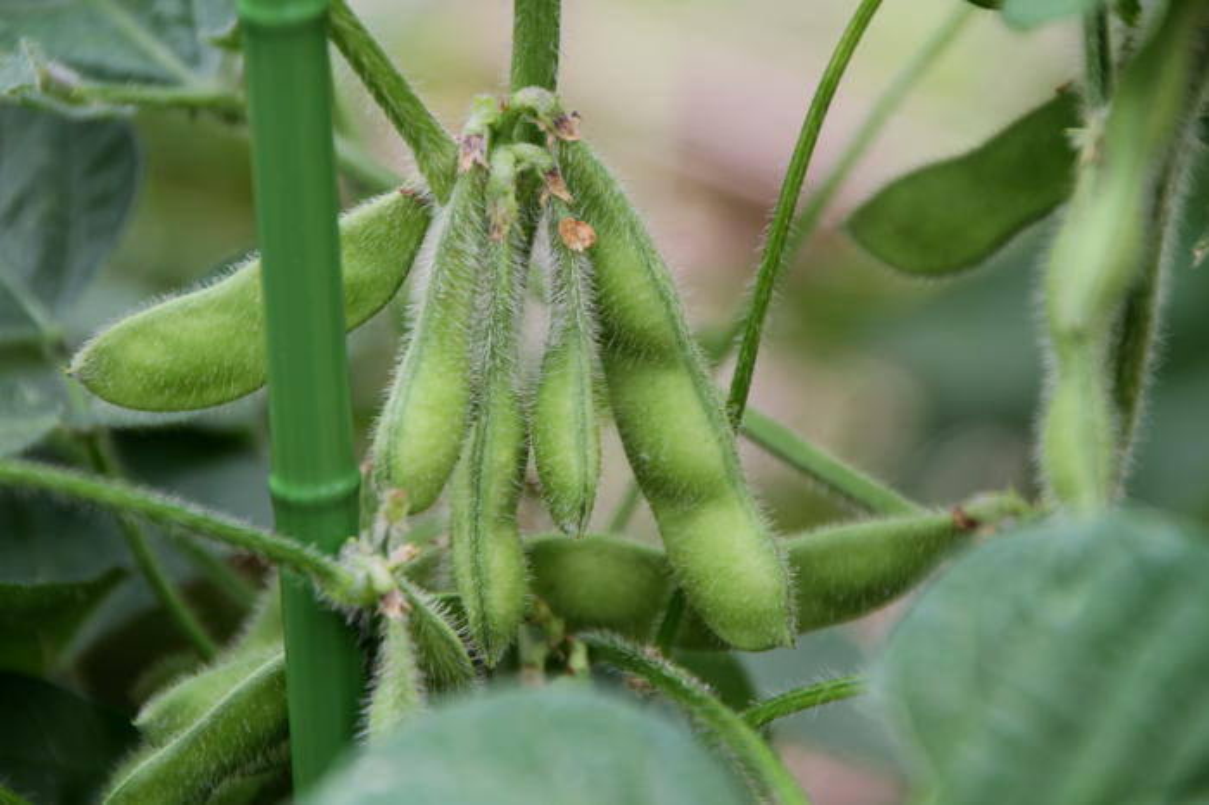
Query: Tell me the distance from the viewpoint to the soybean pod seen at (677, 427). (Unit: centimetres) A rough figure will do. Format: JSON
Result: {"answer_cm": 25}
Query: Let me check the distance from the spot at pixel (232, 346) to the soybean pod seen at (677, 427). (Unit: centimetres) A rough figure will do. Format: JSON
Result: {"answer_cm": 4}
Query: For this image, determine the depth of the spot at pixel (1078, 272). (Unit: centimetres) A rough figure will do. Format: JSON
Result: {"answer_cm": 23}
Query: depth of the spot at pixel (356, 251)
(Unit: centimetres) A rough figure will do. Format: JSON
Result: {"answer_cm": 25}
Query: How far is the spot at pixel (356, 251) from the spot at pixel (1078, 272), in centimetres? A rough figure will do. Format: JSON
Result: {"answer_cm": 7}
